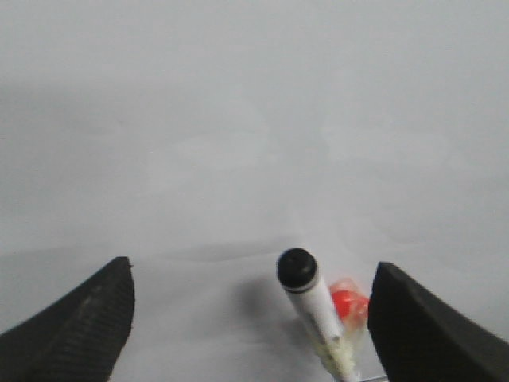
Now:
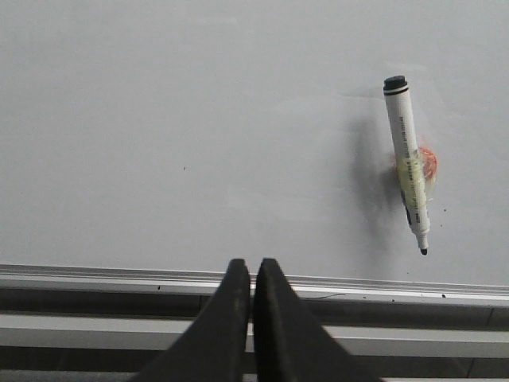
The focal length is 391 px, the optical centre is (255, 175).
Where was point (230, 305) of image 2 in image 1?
on the gripper
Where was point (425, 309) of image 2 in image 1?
out of view
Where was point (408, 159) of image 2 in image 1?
[325, 345]
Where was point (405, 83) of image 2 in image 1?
[310, 276]
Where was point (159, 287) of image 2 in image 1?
out of view
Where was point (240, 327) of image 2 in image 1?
on the gripper
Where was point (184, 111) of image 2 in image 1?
out of view
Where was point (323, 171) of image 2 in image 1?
[204, 352]
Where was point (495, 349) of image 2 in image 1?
out of view
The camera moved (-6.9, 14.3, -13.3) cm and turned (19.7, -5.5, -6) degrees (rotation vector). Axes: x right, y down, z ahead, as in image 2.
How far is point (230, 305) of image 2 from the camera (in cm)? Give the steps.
Match in image 1: it moves with the camera, so can't triangulate
Depth: about 8.4 cm
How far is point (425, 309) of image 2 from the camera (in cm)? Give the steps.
Match in image 1: out of view, so can't triangulate
Depth: about 33.4 cm
